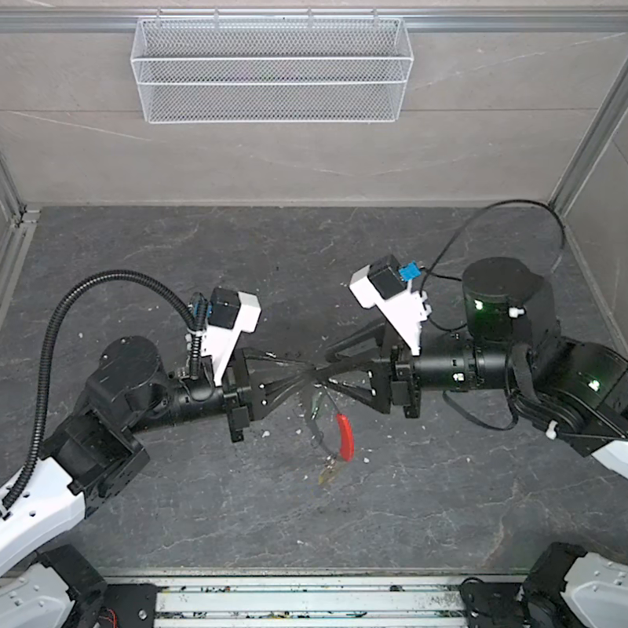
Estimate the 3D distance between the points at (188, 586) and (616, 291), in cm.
93.4
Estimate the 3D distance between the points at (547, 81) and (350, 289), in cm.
74.2
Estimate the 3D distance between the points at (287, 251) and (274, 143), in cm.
21.8
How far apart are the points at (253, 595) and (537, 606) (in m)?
0.355
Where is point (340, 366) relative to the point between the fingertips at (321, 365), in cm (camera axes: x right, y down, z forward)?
1.5, -0.7, -4.0
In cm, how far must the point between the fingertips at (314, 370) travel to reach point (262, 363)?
6.3
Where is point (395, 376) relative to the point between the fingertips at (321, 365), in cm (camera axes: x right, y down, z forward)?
6.0, -0.5, -7.9
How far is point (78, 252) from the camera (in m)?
1.153
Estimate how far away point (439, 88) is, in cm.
104.7
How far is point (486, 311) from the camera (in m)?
0.488
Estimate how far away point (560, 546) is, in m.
0.690
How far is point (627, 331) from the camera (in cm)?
108.1
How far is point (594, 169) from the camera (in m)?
1.162
